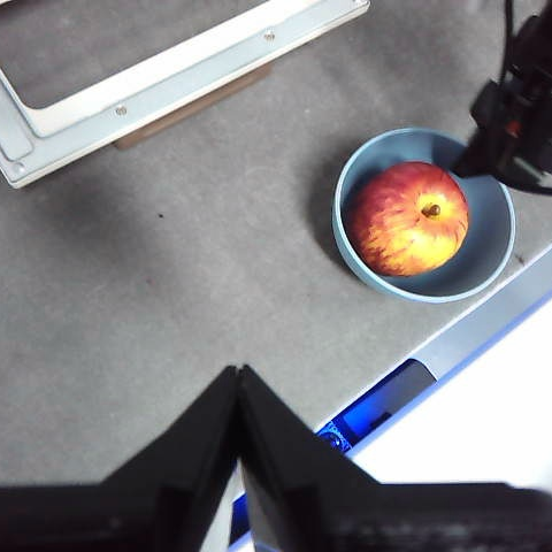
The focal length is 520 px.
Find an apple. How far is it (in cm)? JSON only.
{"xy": [406, 221], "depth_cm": 33.3}
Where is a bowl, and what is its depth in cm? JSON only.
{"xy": [477, 263], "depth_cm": 36.1}
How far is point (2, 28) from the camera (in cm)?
40.1
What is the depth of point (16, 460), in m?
0.324
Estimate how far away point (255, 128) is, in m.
0.404
